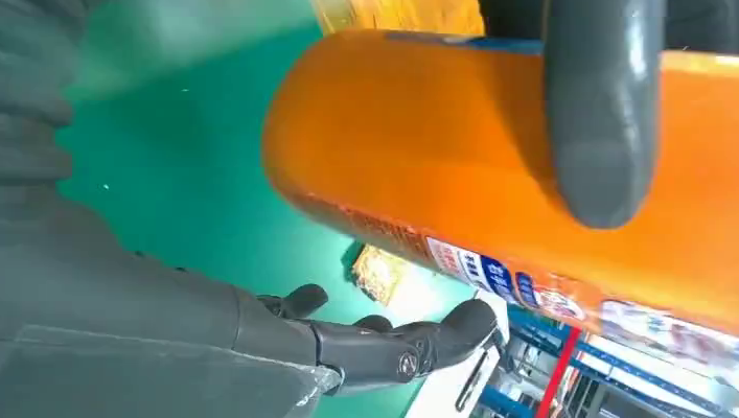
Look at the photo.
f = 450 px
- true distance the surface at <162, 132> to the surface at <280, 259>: 16.4 cm
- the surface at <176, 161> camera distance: 28.0 cm
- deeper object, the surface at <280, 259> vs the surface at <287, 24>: the surface at <280, 259>
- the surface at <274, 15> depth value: 29.6 cm
